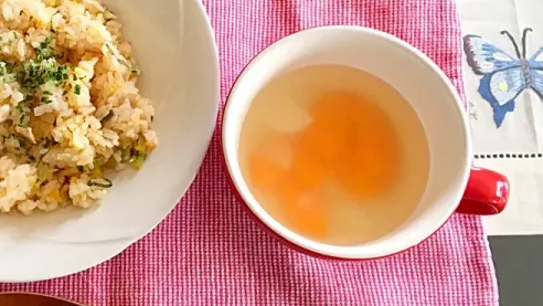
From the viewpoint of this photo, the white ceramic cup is 53.2 centimetres away.
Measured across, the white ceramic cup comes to 11.1 centimetres.
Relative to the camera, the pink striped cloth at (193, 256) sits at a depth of 56.5 centimetres.
